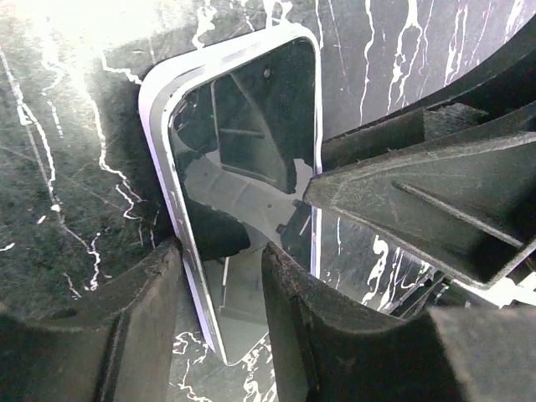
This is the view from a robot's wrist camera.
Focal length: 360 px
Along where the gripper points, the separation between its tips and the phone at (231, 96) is 15 mm.
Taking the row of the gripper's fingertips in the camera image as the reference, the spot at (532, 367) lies below it.
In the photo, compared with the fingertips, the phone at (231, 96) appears higher.
